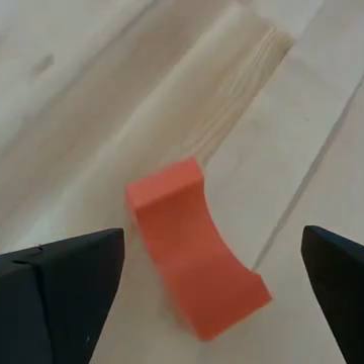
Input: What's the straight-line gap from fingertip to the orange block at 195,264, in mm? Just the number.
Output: 22
